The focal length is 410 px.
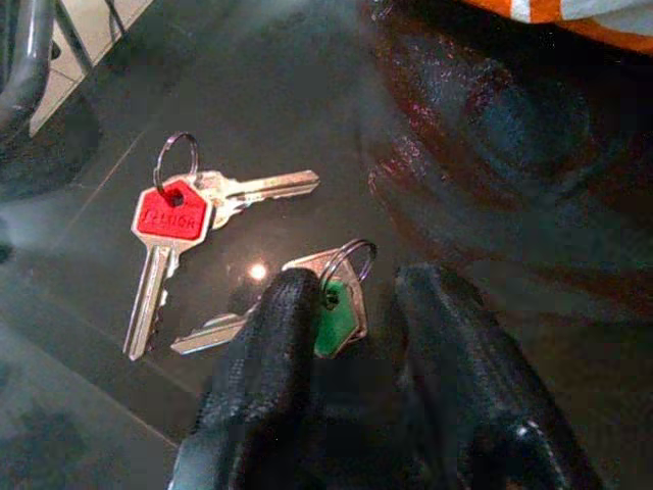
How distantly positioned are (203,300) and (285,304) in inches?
2.27

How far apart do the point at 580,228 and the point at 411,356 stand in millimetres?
82

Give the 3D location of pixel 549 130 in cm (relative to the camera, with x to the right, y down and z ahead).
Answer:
(7.3, -3.6, 13.6)

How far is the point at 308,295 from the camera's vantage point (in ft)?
0.278

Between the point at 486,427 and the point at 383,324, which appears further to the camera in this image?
the point at 383,324

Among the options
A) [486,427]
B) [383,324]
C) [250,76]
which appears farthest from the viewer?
[250,76]

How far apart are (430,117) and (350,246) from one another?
0.178 ft

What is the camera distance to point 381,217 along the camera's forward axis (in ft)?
0.434

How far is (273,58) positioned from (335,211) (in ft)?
0.226

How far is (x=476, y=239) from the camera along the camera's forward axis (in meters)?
0.130

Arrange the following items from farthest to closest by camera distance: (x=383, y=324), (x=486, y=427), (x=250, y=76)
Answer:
(x=250, y=76), (x=383, y=324), (x=486, y=427)

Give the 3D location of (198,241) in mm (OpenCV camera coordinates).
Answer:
(-39, 1, 126)

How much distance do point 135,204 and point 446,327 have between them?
4.24 inches

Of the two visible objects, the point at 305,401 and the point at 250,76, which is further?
the point at 250,76

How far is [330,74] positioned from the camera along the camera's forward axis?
0.154 metres

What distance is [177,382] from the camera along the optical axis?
11.5 centimetres

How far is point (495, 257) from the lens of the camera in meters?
0.127

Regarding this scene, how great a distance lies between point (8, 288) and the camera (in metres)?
0.128

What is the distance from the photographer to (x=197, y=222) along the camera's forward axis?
0.398ft

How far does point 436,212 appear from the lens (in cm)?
13.3

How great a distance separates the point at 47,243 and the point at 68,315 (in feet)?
0.087

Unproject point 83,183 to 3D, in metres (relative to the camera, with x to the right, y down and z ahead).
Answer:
(-0.083, -0.019, 0.140)
